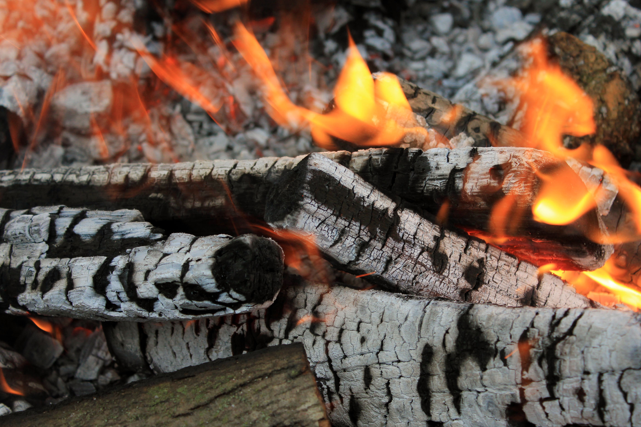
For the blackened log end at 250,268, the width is 0.038 m.
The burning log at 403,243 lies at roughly 0.331 m from the camera.
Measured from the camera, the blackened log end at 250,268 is 0.288 m away.
